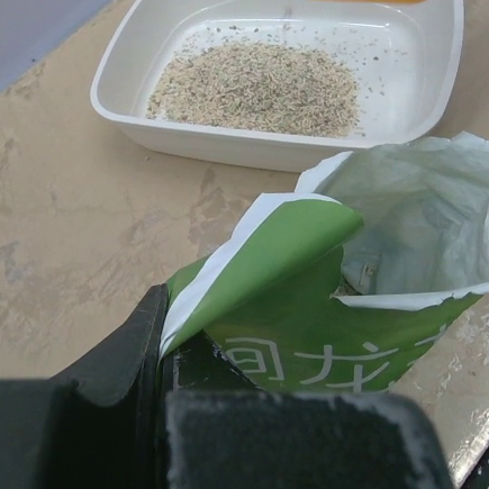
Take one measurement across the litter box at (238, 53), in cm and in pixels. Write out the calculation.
Actual span ≈ 36.2 cm
Edges: (113, 35), (453, 84)
Span in the image = sqrt((453 - 113)^2 + (84 - 35)^2) = 344 px
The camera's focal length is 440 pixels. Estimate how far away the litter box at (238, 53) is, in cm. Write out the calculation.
Depth = focal length * actual span / span in the image = 440 * 36.2 / 344 = 46.3 cm
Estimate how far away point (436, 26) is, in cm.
45.2
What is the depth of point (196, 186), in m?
0.481
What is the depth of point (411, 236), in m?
0.212
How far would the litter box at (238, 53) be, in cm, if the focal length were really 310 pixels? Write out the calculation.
Depth = focal length * actual span / span in the image = 310 * 36.2 / 344 = 32.6 cm
